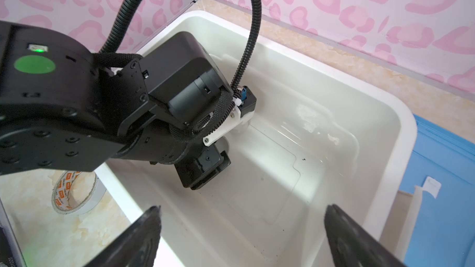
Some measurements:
If this picture were projected onto a translucent screen, which side would the white tub near (326, 107) be on for someone watching from behind it: right or left?
1. right 2. left
-> 2
To set a sponge in the same half of the image as the tape roll near (62, 189), should the robot put it in the right or left half?
1. left 2. right
-> 1
